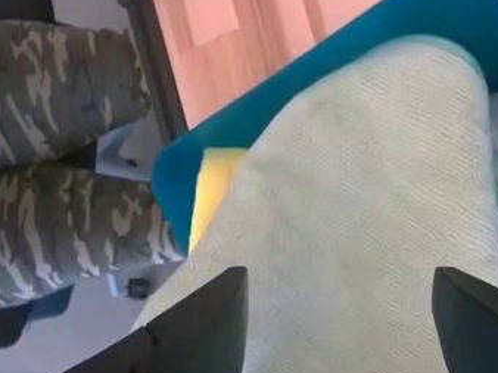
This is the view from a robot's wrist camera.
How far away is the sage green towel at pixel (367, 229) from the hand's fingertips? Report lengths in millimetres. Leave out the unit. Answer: 101
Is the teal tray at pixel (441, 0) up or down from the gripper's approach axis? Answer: up
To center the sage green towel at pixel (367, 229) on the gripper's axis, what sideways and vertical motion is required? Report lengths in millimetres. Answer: right 20, down 28
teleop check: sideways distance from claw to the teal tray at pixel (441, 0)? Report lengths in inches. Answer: right 2.2
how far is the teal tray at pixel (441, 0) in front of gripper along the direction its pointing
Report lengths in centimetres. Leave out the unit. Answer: 14.1
